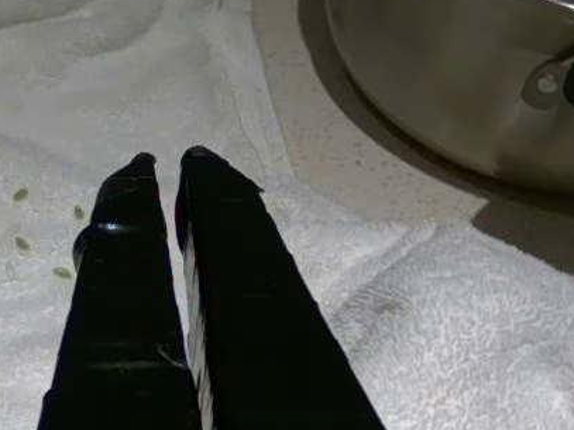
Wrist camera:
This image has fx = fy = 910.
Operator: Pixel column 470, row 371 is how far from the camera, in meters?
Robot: Its depth is about 0.286 m.
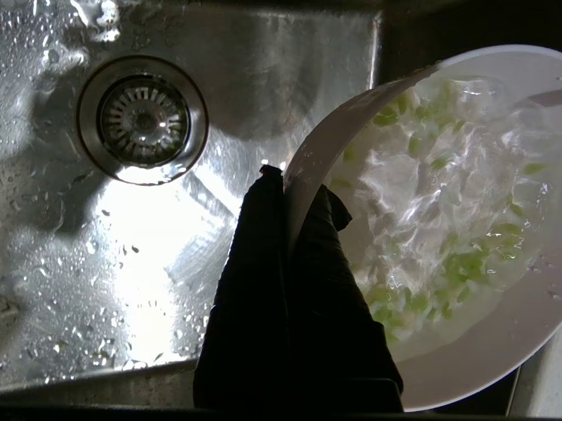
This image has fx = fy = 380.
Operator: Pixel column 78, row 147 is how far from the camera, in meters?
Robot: Its depth is about 0.327 m.
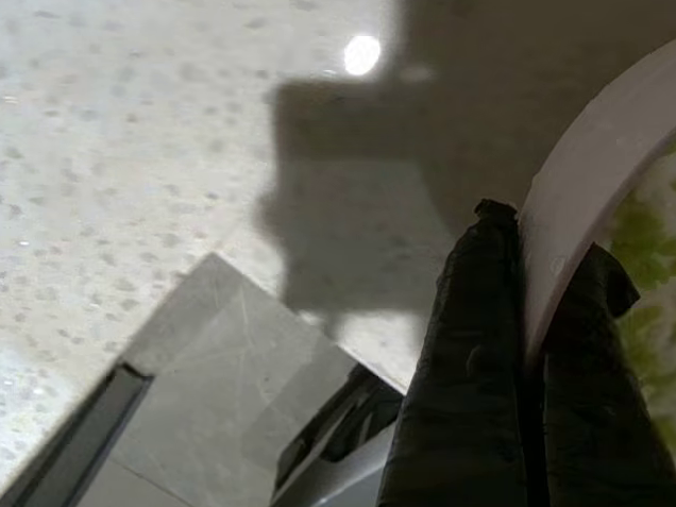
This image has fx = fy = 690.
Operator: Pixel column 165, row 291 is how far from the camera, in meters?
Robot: Its depth is about 0.168 m.
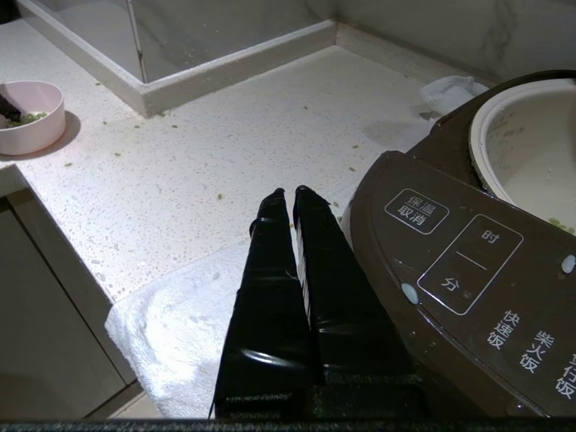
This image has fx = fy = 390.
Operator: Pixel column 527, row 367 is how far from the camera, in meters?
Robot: Its depth is about 0.119 m.
